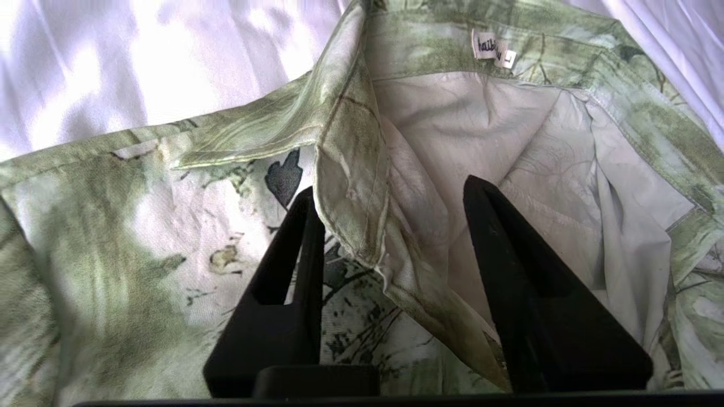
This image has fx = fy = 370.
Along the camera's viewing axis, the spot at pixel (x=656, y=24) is 34.6 cm out.
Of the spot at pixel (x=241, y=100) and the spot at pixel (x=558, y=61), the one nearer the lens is the spot at pixel (x=241, y=100).
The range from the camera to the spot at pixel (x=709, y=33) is 38.3 cm.
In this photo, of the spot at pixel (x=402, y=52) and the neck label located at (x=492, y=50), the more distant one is the neck label located at (x=492, y=50).
